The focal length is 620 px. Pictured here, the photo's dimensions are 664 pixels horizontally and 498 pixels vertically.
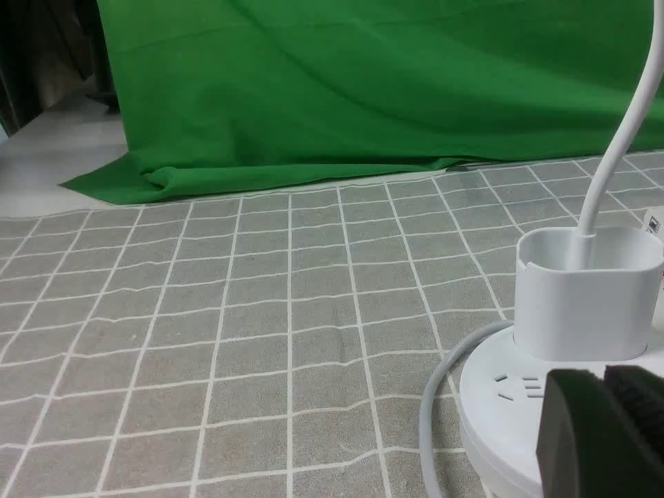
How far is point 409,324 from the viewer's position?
0.414m

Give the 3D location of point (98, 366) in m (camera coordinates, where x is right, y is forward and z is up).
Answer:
(-0.148, 0.406, -0.075)

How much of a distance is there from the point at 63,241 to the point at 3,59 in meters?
0.767

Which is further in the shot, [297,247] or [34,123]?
[34,123]

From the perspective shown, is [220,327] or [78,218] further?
[78,218]

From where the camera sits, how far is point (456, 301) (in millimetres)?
432

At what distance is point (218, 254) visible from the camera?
0.524 metres

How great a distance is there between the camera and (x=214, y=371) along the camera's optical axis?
392 millimetres

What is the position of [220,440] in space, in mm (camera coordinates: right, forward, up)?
(-60, 340, -103)

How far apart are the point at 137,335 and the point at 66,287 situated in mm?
98

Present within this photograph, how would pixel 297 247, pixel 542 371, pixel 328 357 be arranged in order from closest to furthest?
pixel 542 371 < pixel 328 357 < pixel 297 247

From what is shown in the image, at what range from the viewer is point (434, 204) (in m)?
0.572

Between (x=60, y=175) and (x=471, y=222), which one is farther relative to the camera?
(x=60, y=175)

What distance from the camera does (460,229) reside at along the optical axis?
1.714 feet

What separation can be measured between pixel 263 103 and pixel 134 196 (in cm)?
15.5

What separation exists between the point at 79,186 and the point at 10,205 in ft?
0.218

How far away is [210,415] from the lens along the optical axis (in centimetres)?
35.9

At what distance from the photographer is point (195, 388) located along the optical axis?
38.1 centimetres

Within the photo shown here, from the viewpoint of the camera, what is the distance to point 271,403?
0.361 m

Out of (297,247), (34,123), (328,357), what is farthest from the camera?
(34,123)

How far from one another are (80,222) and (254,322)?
0.812 feet

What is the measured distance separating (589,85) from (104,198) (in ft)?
1.602

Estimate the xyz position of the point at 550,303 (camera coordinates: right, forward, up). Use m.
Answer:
(0.106, 0.299, -0.027)
